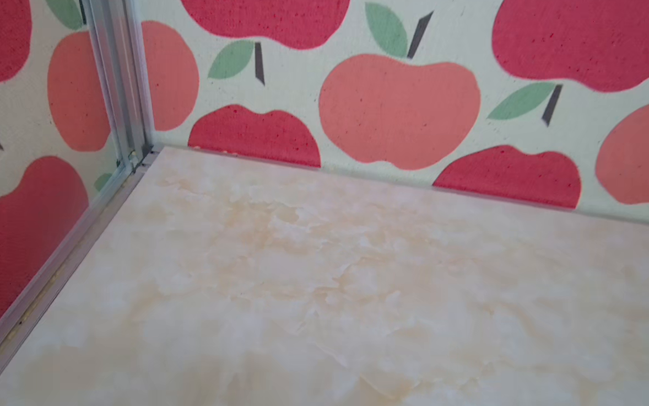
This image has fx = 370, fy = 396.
How far apart, point to point, are the surface at (187, 28) and the surface at (218, 257)?
Options: 0.128 metres | 0.249 metres | 0.066 metres
0.249 metres
Guess how far the surface at (241, 166) is from the lens.
Options: 0.315 metres | 0.449 metres
0.449 metres
The surface at (218, 257) — depth?
Options: 0.337 metres | 1.137 metres | 0.183 metres | 0.619 metres
0.337 metres
Quick one: the surface at (125, 223) nearer the lens than the surface at (470, 71)?
Options: Yes | No
Yes
distance from camera to the surface at (579, 58)?
Options: 0.938 metres | 0.433 metres
0.433 metres
The surface at (187, 28) is how far from the camera?
Options: 0.672 metres | 0.410 metres
0.410 metres
In this photo, does the surface at (189, 96) lie less than 0.76 metres from the point the shot was taken from?
Options: No | Yes
Yes
